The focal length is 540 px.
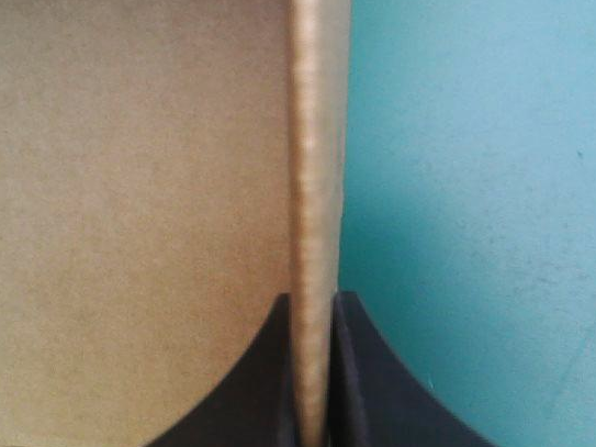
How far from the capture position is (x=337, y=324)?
0.103 meters

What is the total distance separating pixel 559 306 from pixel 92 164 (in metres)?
0.260

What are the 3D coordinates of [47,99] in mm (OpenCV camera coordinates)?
(-75, -37, 163)

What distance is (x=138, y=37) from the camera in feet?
0.507

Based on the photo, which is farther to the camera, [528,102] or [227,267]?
[528,102]

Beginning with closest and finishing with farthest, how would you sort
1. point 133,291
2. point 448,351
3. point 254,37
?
point 254,37, point 133,291, point 448,351

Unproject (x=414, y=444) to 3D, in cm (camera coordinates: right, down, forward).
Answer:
(1.4, 2.7, 6.8)

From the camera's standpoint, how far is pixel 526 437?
30.3cm

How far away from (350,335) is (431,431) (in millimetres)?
30

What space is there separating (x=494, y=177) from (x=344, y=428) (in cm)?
27.3

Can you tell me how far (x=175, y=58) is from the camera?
15.5 cm

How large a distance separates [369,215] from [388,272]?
38 millimetres

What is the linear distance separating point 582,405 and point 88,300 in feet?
0.853

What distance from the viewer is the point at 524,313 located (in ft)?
1.023

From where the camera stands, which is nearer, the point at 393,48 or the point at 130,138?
the point at 130,138

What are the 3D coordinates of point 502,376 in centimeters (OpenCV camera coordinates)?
(11.5, 8.6, 31.1)

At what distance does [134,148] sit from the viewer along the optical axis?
0.536ft

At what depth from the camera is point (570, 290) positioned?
0.306 m

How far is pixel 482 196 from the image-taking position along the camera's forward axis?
32.8 centimetres

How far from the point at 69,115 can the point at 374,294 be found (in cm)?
22.3

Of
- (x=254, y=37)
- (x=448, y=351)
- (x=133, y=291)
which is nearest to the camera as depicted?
(x=254, y=37)

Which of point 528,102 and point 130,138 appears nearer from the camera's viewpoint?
point 130,138

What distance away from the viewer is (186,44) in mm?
153
